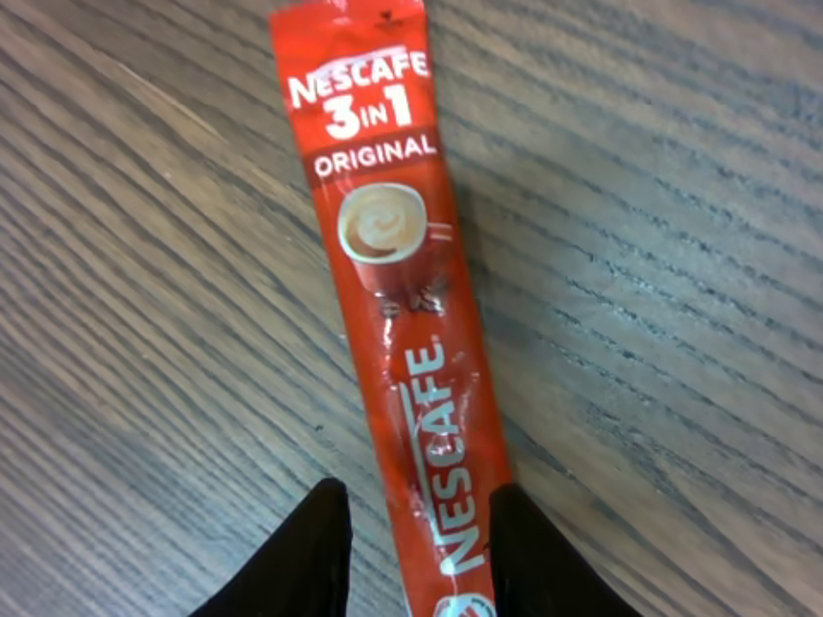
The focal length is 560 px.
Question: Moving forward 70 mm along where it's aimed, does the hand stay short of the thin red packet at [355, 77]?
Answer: No.

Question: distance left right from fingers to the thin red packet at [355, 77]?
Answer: Looks like 1.4 cm left.

